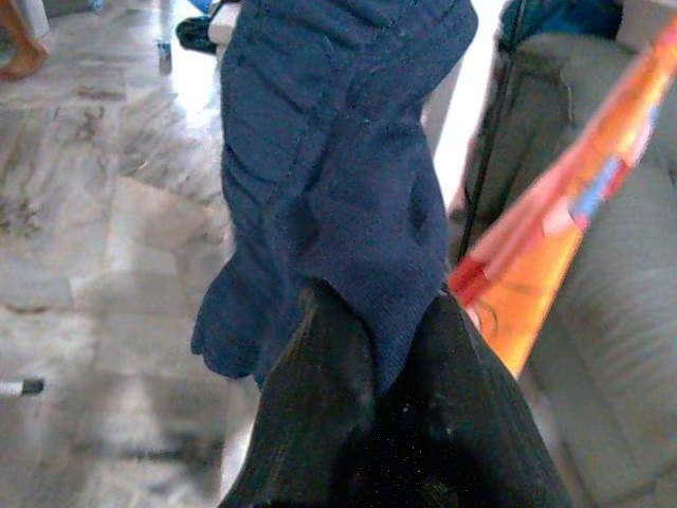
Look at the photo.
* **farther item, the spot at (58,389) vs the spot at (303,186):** the spot at (58,389)
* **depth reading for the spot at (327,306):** 6.6 centimetres
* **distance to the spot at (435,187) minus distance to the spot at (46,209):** -103.5 centimetres
